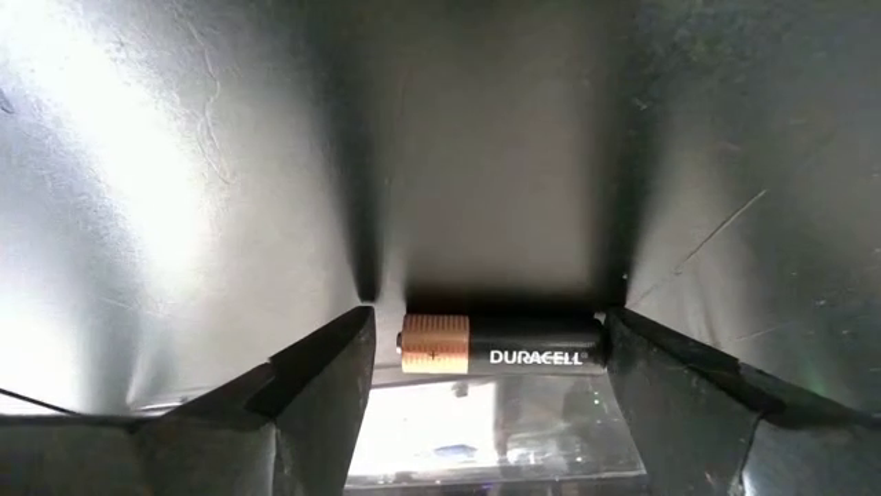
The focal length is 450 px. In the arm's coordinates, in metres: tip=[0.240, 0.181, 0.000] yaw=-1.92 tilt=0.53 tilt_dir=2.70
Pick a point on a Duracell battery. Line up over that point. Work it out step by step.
Duracell battery: at (448, 343)
Where the gripper would land: (486, 326)
Offset right in the image ~ -0.009 m
Offset up in the image ~ 0.000 m
Image right, in the arm's axes = (cos(yaw), sin(yaw)) = (cos(-1.92), sin(-1.92)) = (-0.342, -0.940)
Image up, in the arm's axes = (-sin(yaw), cos(yaw)) = (0.940, -0.342)
Move = offset right * image right + offset up * image up = -0.009 * (-0.342, -0.940) + 0.000 * (0.940, -0.342) = (0.003, 0.008) m
Goal = tip + move = (0.240, 0.181) + (0.003, 0.008) = (0.243, 0.189) m
Distance to move = sqrt(0.003**2 + 0.008**2) = 0.009 m
Lined up to begin with (within 0.02 m)? 0.009 < 0.02, so yes
